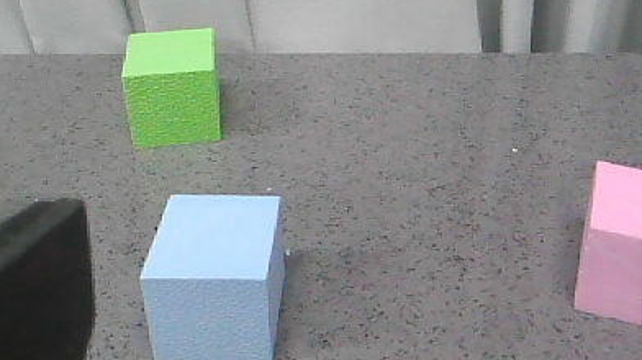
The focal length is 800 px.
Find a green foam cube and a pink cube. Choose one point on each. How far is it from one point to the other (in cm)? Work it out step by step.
Green foam cube: pixel (171, 85), depth ≈ 54.6 cm
Pink cube: pixel (631, 241), depth ≈ 40.7 cm
Difference across the image ≈ 27.7 cm
Depth difference = 54.6 - 40.7 = 13.9 cm
Straight-line distance = sqrt(difference across the image^2 + depth difference^2) = sqrt(27.7^2 + 13.9^2) = 31.0 cm
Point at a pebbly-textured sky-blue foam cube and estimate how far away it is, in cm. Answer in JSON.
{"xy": [218, 277], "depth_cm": 38.1}
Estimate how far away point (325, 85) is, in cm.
64.4
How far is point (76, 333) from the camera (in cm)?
9.4
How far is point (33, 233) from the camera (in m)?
0.088
